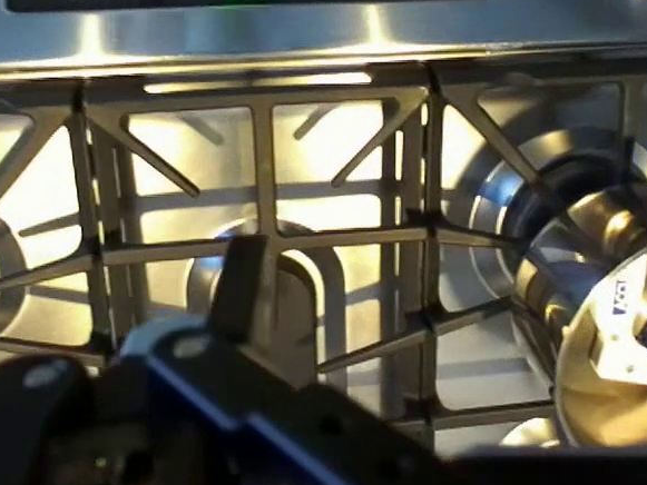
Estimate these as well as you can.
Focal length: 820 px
depth reading for the point at column 302, row 397 ... 4.0 in.
depth to the point at column 170, row 363 ... 4.5 in.
est. distance the point at column 265, row 217 to the point at column 326, row 336 ... 4.5 in.
the point at column 91, row 349 z-depth ... 22.7 in.
the point at column 326, row 336 distance to camera ... 23.9 in.
lens-to-point at column 265, row 217 distance ... 21.4 in.
the point at column 581, row 426 depth from viewpoint ... 20.6 in.
estimated 3D distance, the point at column 91, row 349 to the point at column 581, row 426 ... 13.0 in.
